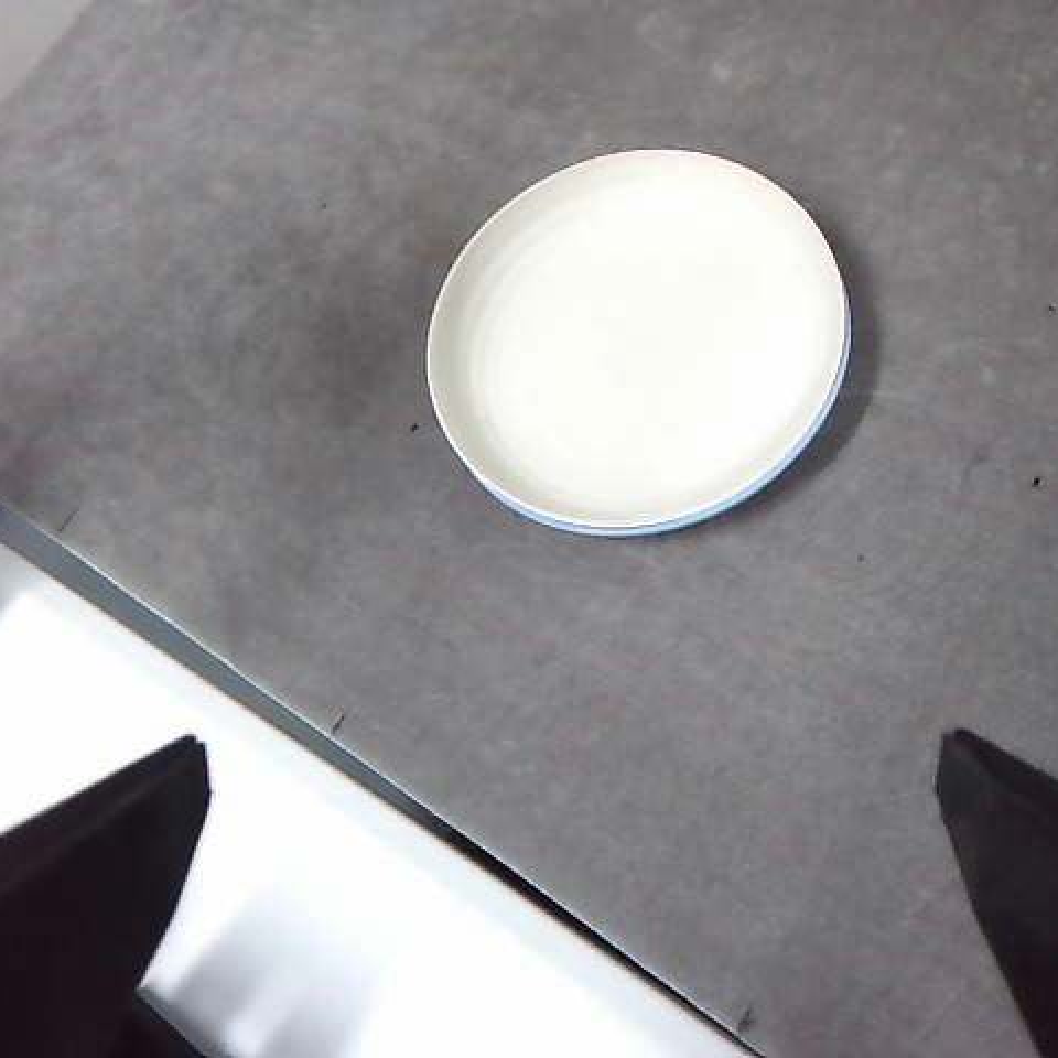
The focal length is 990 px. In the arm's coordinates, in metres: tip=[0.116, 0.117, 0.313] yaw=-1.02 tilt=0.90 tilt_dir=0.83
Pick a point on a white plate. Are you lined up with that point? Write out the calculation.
White plate: pixel (640, 325)
Spot straight below the gripper: (827, 953)
Offset right in the image ≈ -0.058 m
Offset up in the image ≈ 0.290 m
Image right, in the arm's axes = (cos(yaw), sin(yaw)) = (cos(-1.02), sin(-1.02)) = (0.523, -0.852)
Image up, in the arm's axes = (-sin(yaw), cos(yaw)) = (0.852, 0.523)
Move = offset right × image right + offset up × image up = -0.058 × (0.523, -0.852) + 0.290 × (0.852, 0.523) = (0.217, 0.201) m
Target = tip + move = (0.116, 0.117) + (0.217, 0.201) = (0.333, 0.318) m
Length of the move = √(0.217² + 0.201²) = 0.296 m
Lined up (within 0.02 m)? 0.296 ≥ 0.02, so no
